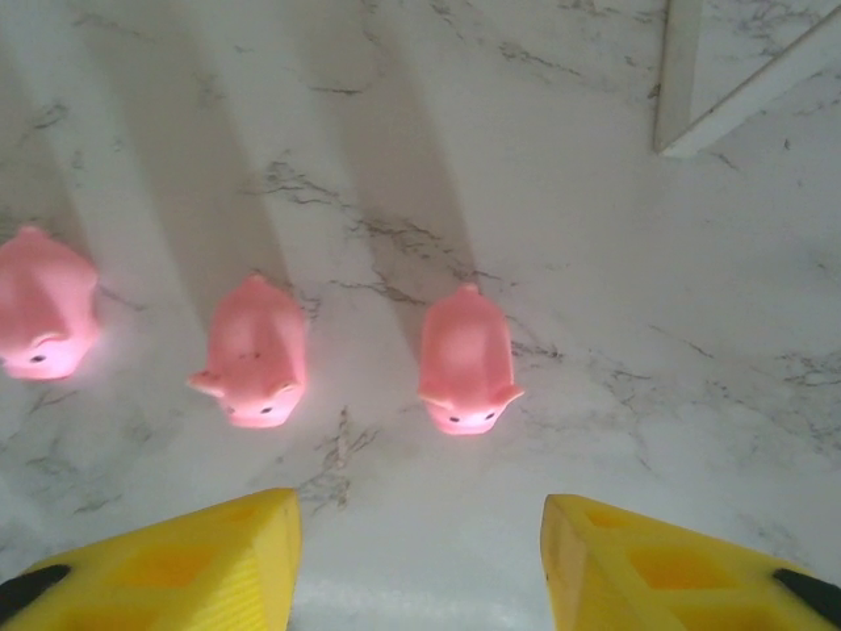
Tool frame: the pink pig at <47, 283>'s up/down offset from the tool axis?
15 mm up.
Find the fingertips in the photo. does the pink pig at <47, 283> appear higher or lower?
Higher.
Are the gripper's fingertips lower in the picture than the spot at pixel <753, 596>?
Nope.
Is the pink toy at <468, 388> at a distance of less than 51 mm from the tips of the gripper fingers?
Nope.
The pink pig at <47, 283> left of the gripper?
Yep.
